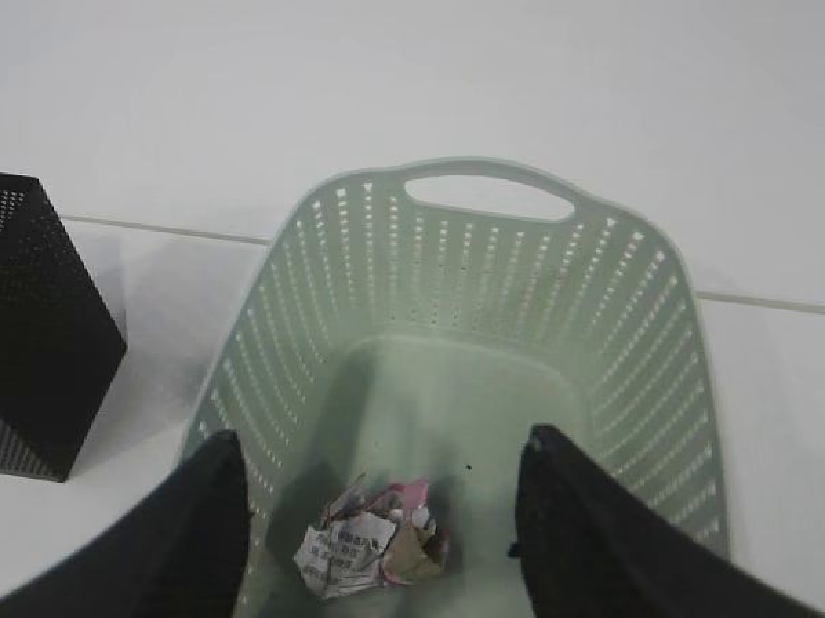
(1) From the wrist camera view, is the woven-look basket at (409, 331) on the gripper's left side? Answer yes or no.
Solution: No.
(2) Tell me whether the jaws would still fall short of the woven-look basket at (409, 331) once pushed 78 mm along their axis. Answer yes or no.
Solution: Yes.
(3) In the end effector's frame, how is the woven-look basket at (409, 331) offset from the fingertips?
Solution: Right 17 mm, then down 74 mm, then forward 192 mm.
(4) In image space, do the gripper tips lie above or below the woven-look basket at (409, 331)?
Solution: Below.
